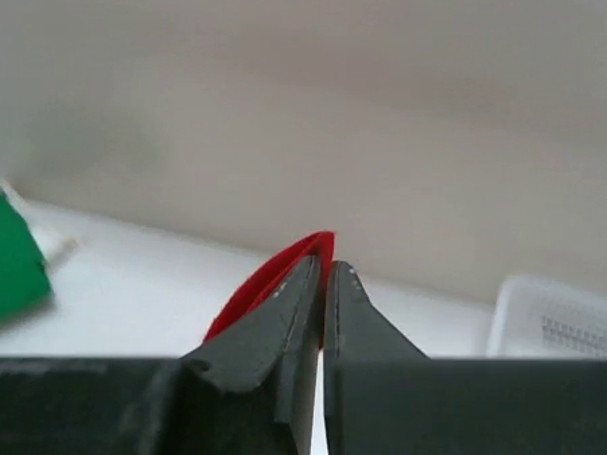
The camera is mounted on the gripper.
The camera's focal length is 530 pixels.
- excess range of pixel (319,137) relative to pixel (583,86) (cm): 13.5
- farther from camera (pixel (179,232) vs pixel (194,89)): pixel (179,232)
- camera proximity pixel (286,391) vs pixel (510,37): pixel (286,391)
- pixel (545,121) distance from viewpoint (cm): 54.7
- pixel (319,137)–pixel (583,86) distance (cm): 29.8
